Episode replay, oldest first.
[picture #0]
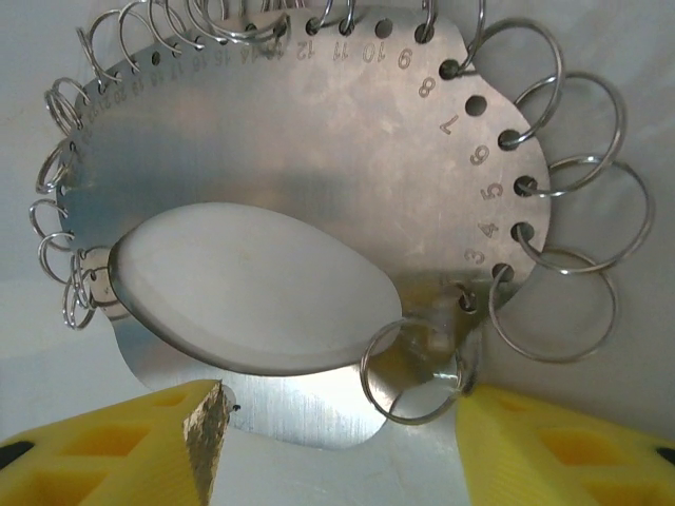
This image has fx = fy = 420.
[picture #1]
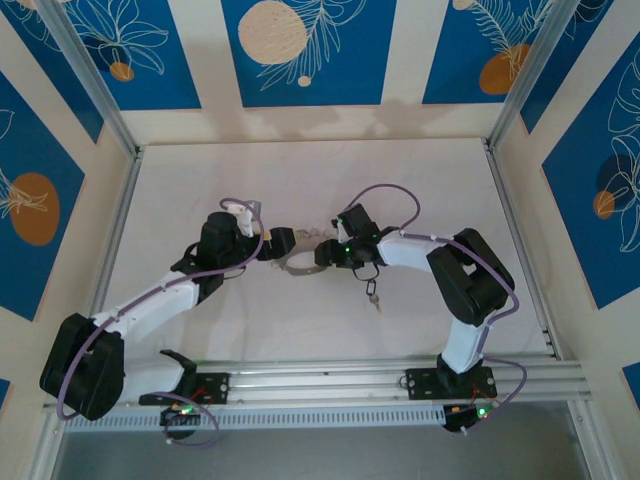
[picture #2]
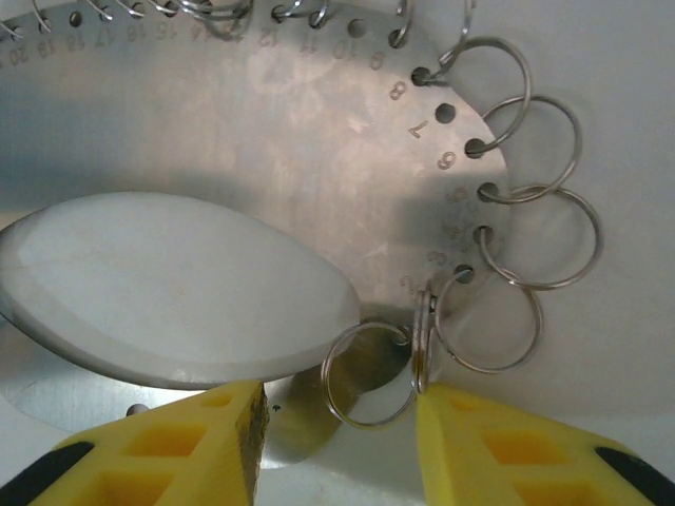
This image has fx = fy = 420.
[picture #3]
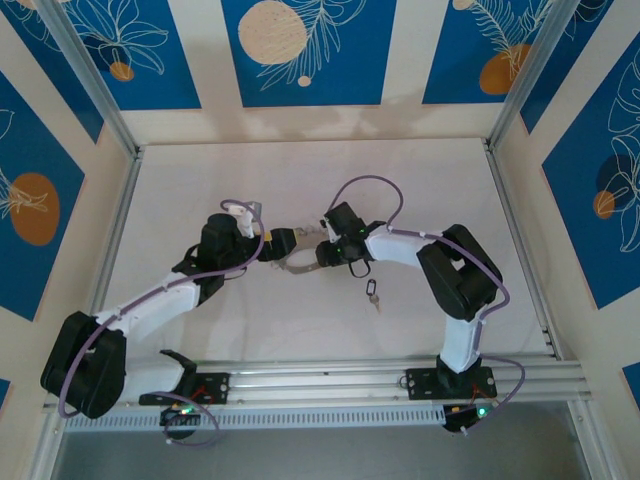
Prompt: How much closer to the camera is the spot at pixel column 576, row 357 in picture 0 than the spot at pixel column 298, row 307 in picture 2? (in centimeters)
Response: 2.2 centimetres

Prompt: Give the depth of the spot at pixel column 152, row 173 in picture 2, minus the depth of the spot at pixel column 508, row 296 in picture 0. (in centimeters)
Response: 2.5 centimetres

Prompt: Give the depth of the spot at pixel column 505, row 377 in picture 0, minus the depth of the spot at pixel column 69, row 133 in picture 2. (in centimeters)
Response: -2.2 centimetres

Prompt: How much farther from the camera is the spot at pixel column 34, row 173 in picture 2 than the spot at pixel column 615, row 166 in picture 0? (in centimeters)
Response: 3.9 centimetres

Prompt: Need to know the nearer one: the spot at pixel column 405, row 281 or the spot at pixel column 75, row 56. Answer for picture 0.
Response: the spot at pixel column 405, row 281

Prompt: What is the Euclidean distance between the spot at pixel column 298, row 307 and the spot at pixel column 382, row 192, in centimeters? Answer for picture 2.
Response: around 3.5 centimetres

